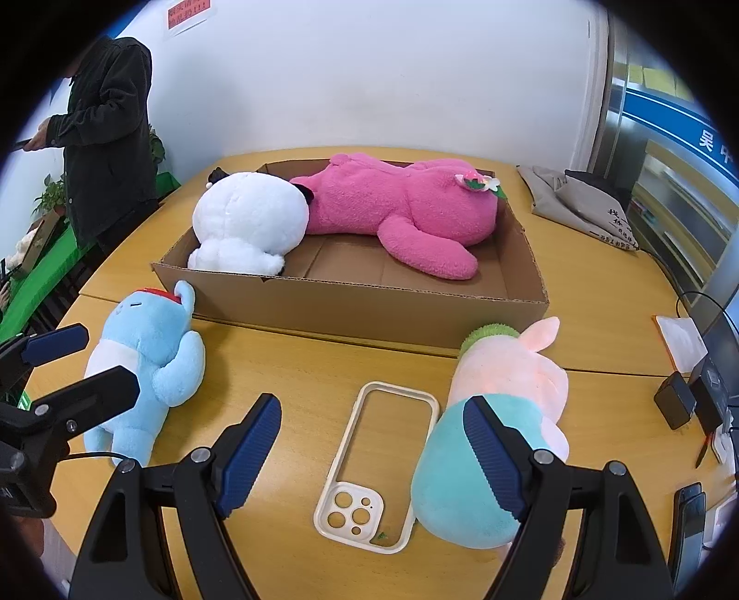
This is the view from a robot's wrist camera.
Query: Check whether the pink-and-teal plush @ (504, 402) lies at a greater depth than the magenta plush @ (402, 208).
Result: no
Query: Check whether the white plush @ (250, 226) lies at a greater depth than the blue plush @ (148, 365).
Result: yes
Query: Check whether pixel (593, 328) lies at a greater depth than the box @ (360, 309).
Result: yes
